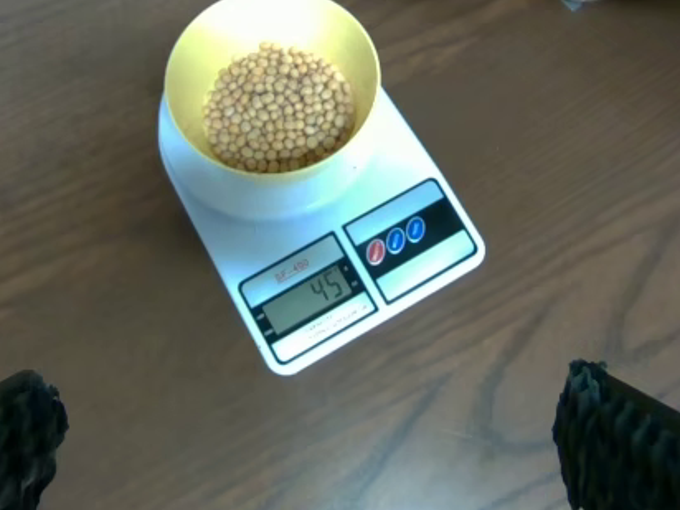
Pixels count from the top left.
Along the gripper's pointing direction, how far is the fingertip plane from the white scale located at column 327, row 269? In metres, please. Leave out the unit.

0.208

Gripper aimed at the pale-yellow bowl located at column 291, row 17, within 0.02 meters? (yes/no)

No.

Measure the sideways offset of the white scale from the jaws. In metres, please.

0.010 to the right

